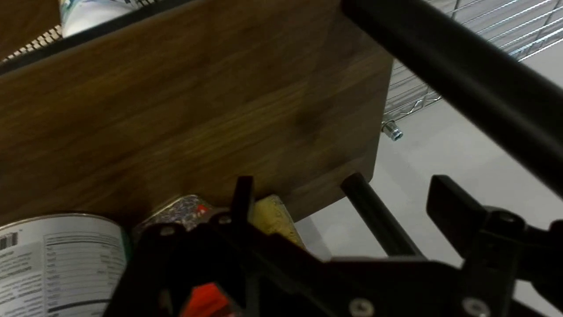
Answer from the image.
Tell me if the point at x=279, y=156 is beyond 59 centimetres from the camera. no
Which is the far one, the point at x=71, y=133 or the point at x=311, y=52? the point at x=311, y=52
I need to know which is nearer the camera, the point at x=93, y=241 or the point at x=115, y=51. the point at x=115, y=51
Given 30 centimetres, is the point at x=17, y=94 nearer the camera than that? yes
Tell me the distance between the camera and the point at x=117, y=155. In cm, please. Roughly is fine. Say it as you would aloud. twenty-one centimetres
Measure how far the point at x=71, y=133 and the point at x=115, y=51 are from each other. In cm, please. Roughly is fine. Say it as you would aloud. six centimetres
